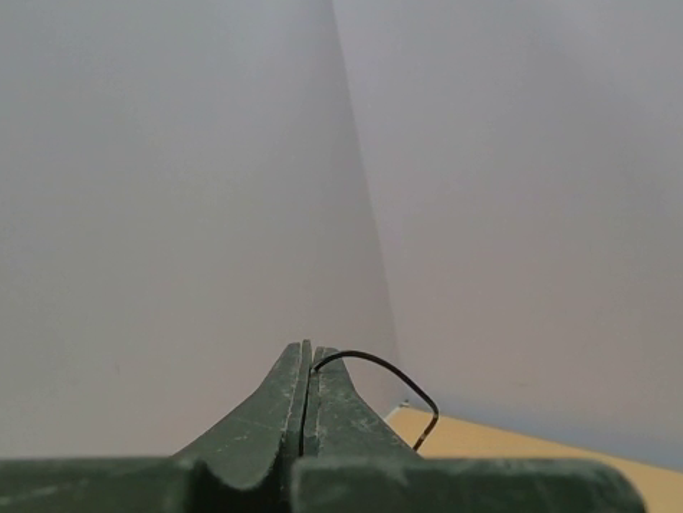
The image puts pixel (x=627, y=361) at a depth of 80.6 centimetres.
Pixel (x=411, y=211) lies at roughly 98.6 centimetres from the camera.
Between pixel (x=291, y=410) and pixel (x=636, y=230), the one that comes first in depth is pixel (x=291, y=410).
Pixel (x=163, y=262) is at a depth of 74.5 centimetres.
